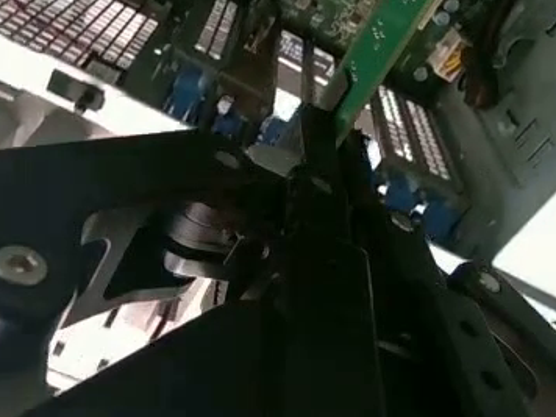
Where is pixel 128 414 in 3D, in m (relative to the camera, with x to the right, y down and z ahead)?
(-0.016, 0.022, 0.067)

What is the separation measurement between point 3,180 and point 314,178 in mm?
59

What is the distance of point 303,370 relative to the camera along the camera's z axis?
7.4 centimetres

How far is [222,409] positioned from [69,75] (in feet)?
0.549

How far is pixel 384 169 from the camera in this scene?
27.6 centimetres

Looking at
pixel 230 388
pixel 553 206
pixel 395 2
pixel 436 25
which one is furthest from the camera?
pixel 436 25

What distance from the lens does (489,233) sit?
26.2 centimetres

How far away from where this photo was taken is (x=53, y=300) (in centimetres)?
7.3

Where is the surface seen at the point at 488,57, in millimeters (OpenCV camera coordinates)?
(105, -76, 304)

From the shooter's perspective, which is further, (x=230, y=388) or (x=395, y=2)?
(x=395, y=2)

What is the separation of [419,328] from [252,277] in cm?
3.2

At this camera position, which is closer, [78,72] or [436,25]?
[78,72]

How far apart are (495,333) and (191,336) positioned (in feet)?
0.207

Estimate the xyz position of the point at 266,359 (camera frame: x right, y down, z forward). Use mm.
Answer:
(-2, 20, 82)

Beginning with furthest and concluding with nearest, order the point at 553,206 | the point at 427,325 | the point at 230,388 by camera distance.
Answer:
1. the point at 553,206
2. the point at 427,325
3. the point at 230,388

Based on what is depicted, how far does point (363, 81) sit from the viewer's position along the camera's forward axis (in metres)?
0.157

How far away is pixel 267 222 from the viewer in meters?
0.118

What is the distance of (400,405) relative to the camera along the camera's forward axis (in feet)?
0.283

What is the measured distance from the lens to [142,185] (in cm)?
9.9

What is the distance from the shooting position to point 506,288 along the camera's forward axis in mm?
125

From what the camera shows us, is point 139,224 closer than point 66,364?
Yes

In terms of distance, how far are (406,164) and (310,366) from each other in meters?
0.218

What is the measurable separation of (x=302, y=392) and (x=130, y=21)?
0.265 m
